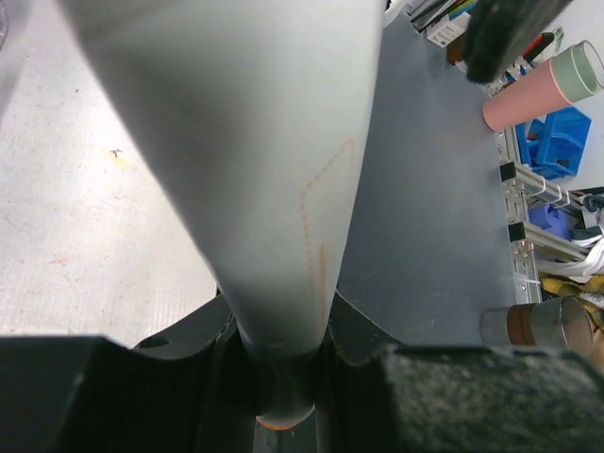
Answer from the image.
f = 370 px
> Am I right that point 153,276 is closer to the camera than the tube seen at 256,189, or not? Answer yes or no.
No
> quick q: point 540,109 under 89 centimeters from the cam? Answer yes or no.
Yes
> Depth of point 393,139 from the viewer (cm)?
53.3 centimeters
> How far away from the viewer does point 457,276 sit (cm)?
53.8 centimeters
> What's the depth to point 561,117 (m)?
1.999 meters
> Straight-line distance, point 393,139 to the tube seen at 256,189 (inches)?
20.1 inches
